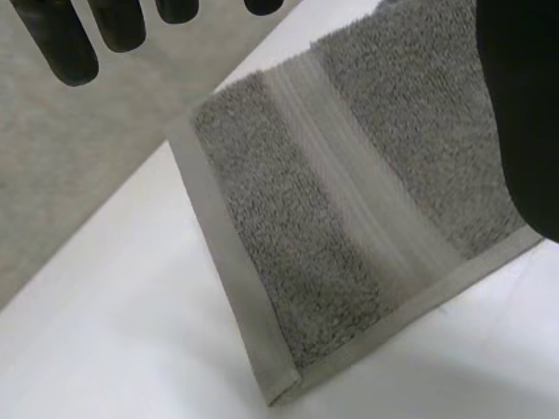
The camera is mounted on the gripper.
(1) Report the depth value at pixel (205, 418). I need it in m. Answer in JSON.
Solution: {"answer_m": 0.243}
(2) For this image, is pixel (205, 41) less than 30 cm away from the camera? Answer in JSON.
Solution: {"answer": false}
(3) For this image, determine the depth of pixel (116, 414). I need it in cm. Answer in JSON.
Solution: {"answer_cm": 28.8}
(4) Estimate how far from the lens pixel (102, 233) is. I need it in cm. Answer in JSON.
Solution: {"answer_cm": 54.7}
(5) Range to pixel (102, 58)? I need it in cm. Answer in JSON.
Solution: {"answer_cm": 62.4}
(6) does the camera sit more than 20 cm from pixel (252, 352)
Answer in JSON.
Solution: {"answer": true}
